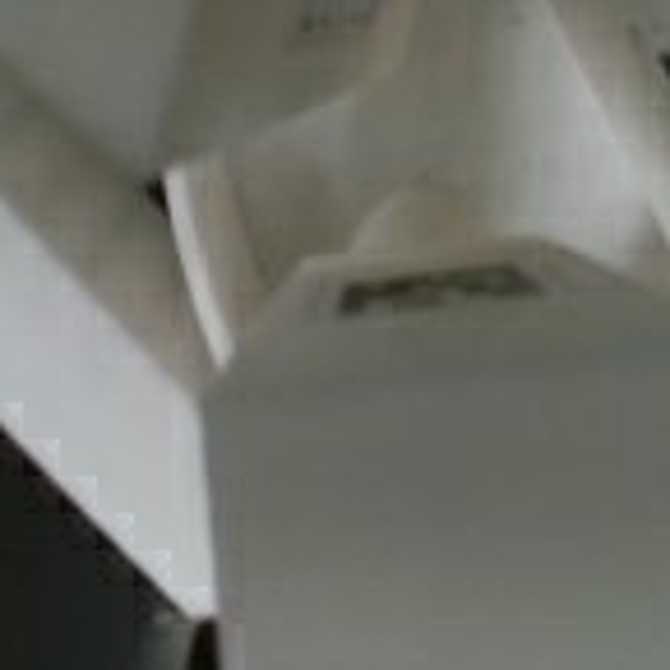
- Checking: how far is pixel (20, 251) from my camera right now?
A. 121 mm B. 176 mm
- A. 121 mm
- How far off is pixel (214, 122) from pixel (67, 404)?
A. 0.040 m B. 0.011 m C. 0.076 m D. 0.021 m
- C. 0.076 m
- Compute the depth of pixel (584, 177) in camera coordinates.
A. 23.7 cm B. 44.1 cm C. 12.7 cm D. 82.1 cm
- C. 12.7 cm
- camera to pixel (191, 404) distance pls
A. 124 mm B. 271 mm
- A. 124 mm
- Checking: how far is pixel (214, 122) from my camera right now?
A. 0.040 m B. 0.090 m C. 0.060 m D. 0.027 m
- C. 0.060 m
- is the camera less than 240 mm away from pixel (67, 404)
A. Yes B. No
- A. Yes
